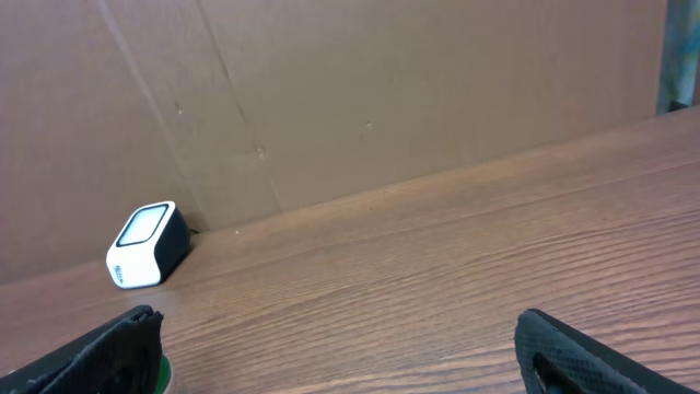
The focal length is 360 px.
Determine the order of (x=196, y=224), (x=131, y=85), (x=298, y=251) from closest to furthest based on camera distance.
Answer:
(x=298, y=251) < (x=131, y=85) < (x=196, y=224)

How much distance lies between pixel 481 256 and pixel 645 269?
14.0cm

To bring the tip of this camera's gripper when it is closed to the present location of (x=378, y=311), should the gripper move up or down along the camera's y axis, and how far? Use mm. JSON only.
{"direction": "down", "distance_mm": 82}

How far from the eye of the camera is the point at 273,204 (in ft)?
2.134

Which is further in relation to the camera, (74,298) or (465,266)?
(74,298)

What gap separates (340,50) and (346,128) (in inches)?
4.76

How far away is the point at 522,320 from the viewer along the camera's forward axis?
0.304ft

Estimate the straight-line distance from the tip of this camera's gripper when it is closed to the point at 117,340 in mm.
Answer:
53

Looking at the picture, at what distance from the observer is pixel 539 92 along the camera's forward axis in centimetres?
56.5

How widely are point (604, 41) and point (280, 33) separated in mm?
491

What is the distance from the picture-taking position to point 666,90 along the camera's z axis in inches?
22.15

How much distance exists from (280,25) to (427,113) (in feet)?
0.868

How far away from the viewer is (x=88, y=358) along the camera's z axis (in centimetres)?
6.8

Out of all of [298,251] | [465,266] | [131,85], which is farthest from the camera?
[131,85]

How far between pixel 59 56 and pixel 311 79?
39.3 centimetres

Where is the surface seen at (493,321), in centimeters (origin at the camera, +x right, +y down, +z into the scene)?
(12.8, 11.0, 30.8)

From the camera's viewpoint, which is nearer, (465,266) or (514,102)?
(465,266)

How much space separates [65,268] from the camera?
2.322ft

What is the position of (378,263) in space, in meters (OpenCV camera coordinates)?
(0.039, 0.082, 0.430)

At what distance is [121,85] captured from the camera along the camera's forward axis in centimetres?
56.5

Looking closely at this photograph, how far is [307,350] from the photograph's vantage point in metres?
0.339

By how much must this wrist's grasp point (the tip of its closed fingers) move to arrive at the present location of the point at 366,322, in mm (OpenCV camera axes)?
(20, 90, 255)

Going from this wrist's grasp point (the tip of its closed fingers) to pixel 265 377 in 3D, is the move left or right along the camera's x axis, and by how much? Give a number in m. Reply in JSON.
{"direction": "left", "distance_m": 0.075}

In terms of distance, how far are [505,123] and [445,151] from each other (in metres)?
0.107

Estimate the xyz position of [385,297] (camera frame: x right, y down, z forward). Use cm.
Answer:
(4.1, 10.7, 37.4)

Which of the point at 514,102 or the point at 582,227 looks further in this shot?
the point at 514,102

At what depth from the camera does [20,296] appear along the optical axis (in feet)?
2.141
